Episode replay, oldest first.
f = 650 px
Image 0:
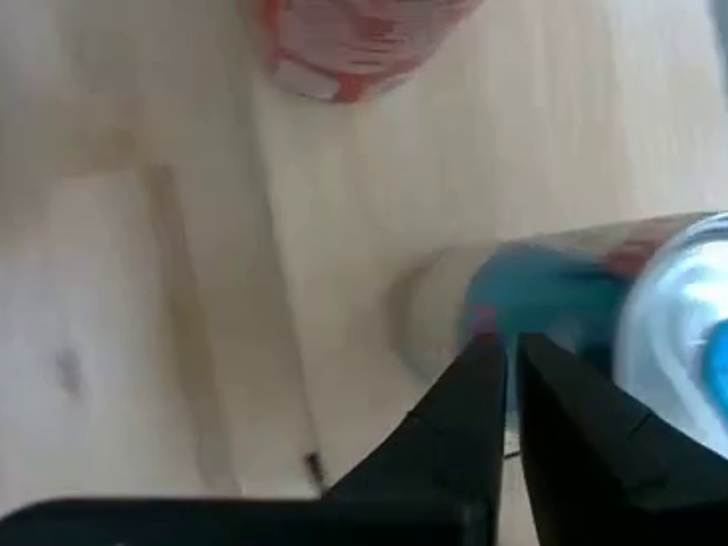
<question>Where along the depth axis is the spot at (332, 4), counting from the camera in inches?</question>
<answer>5.6</answer>
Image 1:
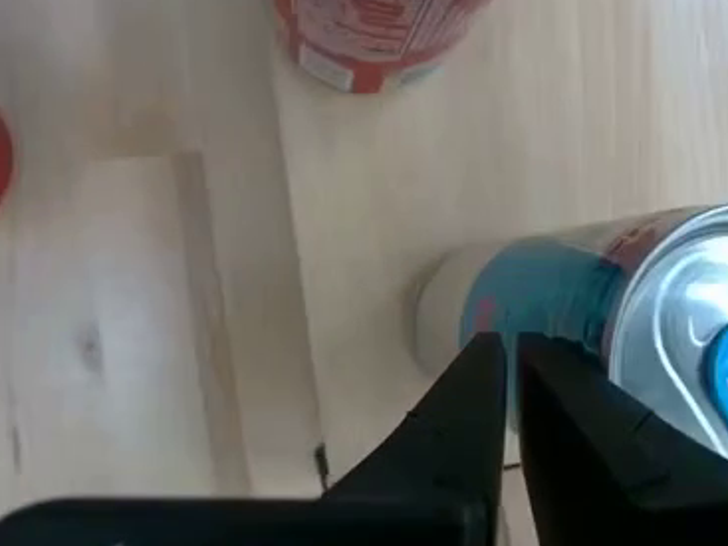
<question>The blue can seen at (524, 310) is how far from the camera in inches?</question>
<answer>4.9</answer>
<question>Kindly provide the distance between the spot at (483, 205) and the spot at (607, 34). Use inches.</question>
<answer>3.3</answer>
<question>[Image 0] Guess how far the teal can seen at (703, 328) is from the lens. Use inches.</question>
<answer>4.0</answer>
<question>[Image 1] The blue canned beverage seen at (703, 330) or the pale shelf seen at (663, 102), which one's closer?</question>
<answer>blue canned beverage</answer>
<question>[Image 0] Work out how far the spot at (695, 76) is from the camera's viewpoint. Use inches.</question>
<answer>10.0</answer>
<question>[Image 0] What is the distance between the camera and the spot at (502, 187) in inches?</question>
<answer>9.2</answer>
